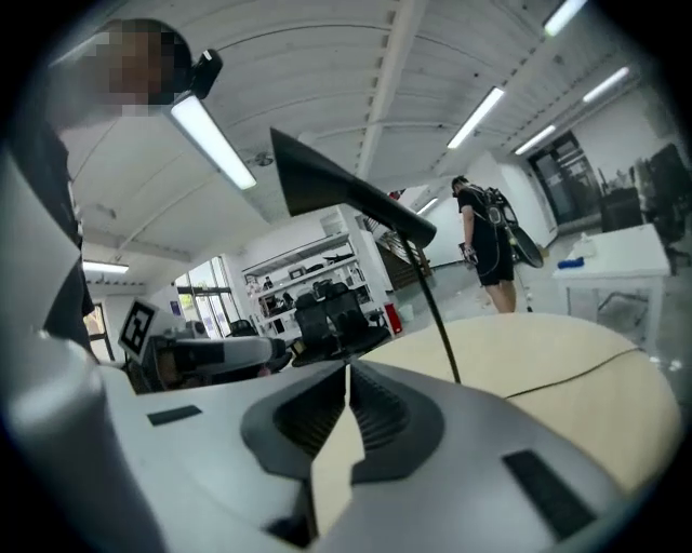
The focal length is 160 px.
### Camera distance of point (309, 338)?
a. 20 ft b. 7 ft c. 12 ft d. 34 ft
b

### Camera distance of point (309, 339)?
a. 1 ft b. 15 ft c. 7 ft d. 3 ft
c

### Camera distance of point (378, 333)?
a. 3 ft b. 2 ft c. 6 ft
c

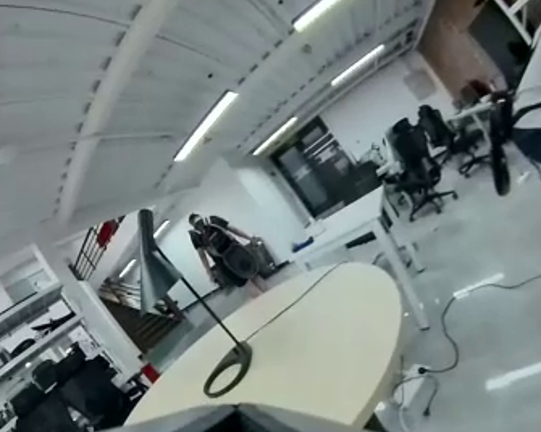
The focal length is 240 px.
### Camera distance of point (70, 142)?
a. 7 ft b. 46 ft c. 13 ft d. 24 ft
a

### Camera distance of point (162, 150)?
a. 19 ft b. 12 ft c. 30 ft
b

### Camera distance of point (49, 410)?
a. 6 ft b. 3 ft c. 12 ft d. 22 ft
b

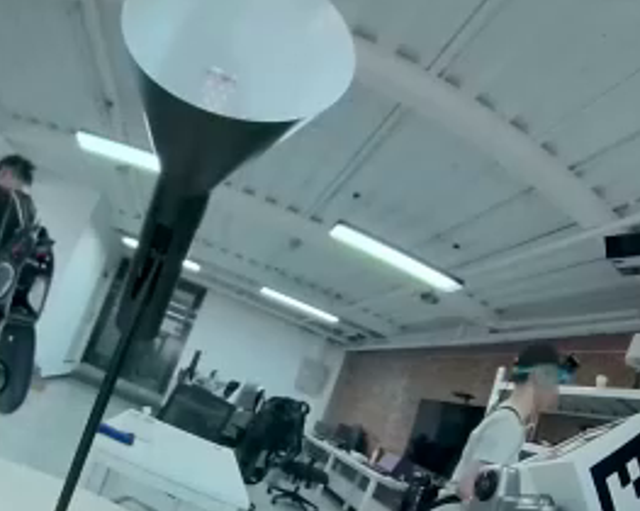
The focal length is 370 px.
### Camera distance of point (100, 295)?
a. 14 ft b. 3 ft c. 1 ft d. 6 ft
a

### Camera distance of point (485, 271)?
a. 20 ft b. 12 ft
b

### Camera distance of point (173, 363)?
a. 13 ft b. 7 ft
a

